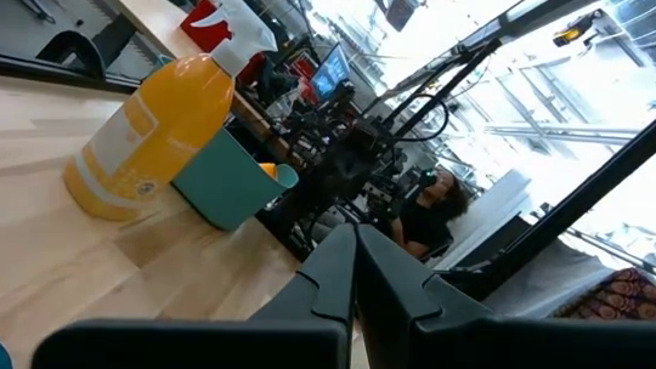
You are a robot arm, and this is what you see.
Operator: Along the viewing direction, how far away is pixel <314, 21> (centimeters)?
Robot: 499.7 cm.
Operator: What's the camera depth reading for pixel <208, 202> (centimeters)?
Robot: 58.1 cm.
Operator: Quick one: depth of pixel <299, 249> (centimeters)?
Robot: 79.7 cm.
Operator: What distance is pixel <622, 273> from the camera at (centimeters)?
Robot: 238.3 cm.
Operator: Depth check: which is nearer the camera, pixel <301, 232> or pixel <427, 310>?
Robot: Pixel <427, 310>.
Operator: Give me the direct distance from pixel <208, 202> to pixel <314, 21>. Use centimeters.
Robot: 490.1 cm.
